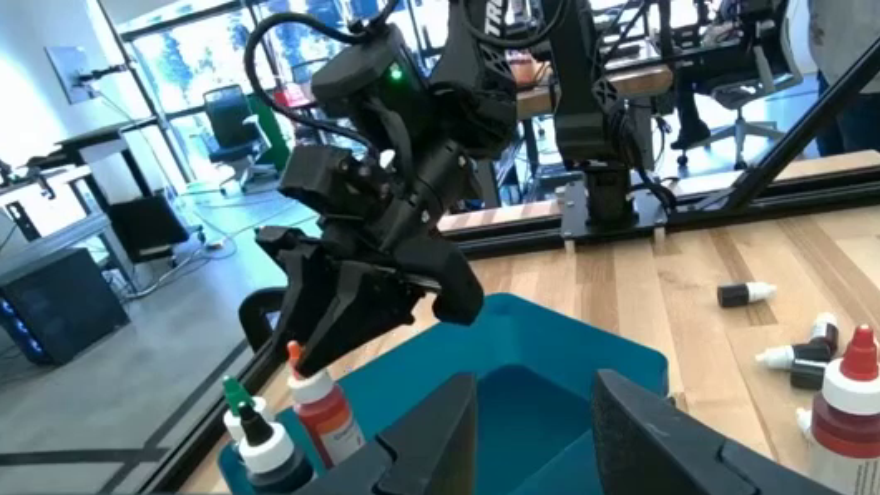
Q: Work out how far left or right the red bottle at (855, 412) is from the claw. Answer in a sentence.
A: I need to move sideways to line up with the red bottle at (855, 412), and the move is 15.8 centimeters to the right.
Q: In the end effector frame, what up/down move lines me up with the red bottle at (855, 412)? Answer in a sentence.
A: To line the gripper up with the red bottle at (855, 412) in its own frame, it must move 7.5 centimeters down.
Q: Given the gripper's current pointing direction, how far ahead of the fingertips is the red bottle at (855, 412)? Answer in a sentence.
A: For the fingertips to be even with the red bottle at (855, 412), the arm must advance 11.7 centimeters.
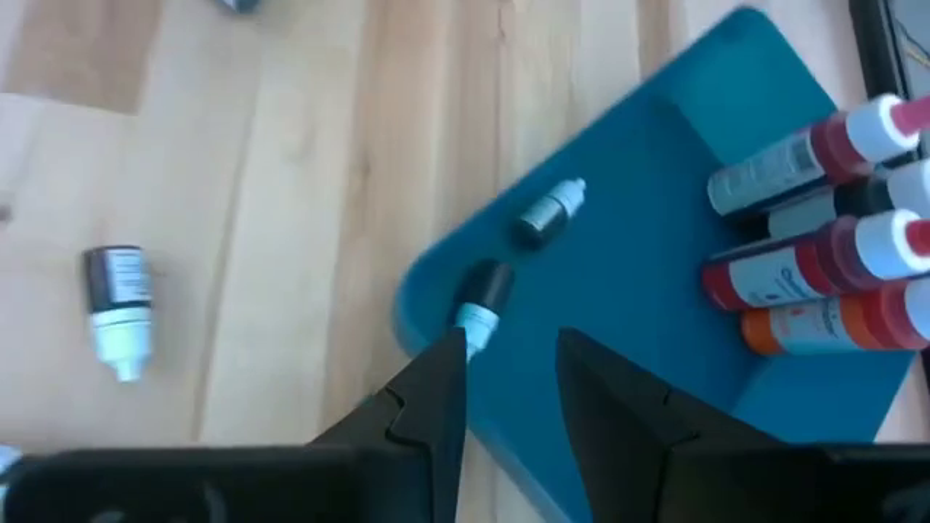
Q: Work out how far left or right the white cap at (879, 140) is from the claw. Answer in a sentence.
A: I need to move sideways to line up with the white cap at (879, 140), and the move is 17.5 centimeters to the right.
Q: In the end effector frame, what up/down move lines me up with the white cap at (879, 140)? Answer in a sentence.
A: To line the gripper up with the white cap at (879, 140) in its own frame, it must move 3.4 centimeters up.
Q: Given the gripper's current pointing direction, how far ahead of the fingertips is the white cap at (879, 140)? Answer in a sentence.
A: For the fingertips to be even with the white cap at (879, 140), the arm must advance 12.1 centimeters.
